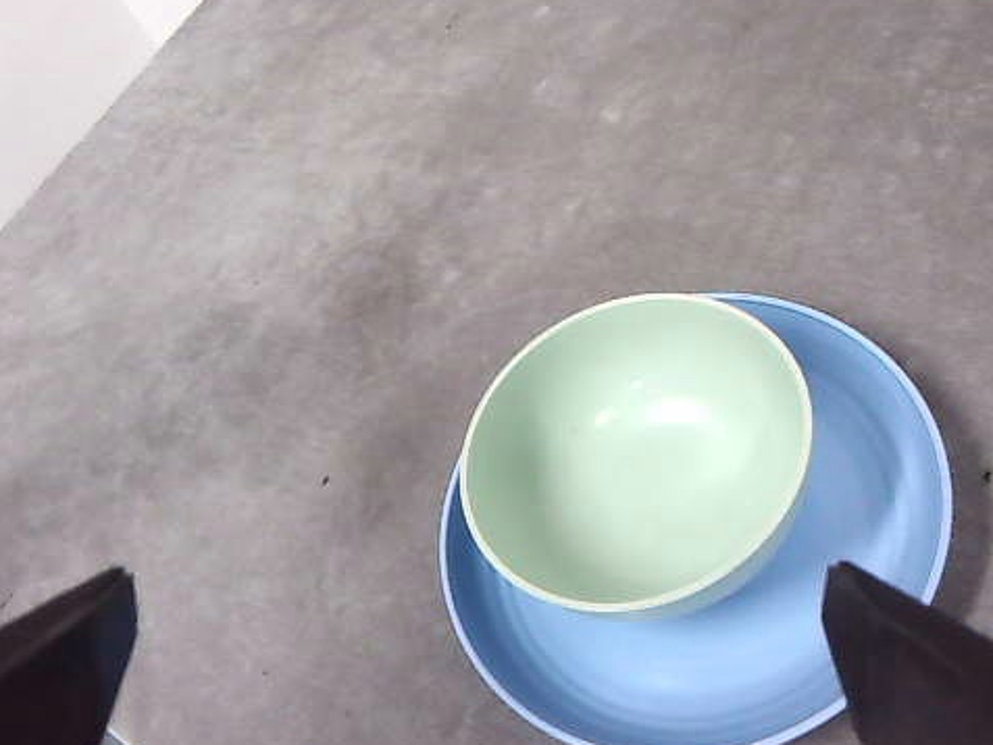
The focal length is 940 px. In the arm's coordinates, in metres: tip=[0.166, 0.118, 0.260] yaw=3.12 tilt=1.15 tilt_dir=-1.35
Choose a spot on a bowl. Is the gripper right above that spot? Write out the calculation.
Bowl: pixel (638, 448)
Where the gripper would land: below the image
Error right in the image ≈ -0.038 m
Error up in the image ≈ 0.184 m
Image right, in the arm's axes = (cos(yaw), sin(yaw)) = (cos(3.12), sin(3.12)) = (-1.000, 0.022)
Image up, in the arm's axes = (-sin(yaw), cos(yaw)) = (-0.022, -1.000)
Move = error right * image right + error up * image up = -0.038 * (-1.000, 0.022) + 0.184 * (-0.022, -1.000) = (0.034, -0.185) m
Goal = tip + move = (0.166, 0.118) + (0.034, -0.185) = (0.200, -0.067) m
Distance to move = sqrt(0.034^2 + (-0.185)^2) = 0.188 m
Lined up (within 0.02 m)? 0.188 >= 0.02, so no
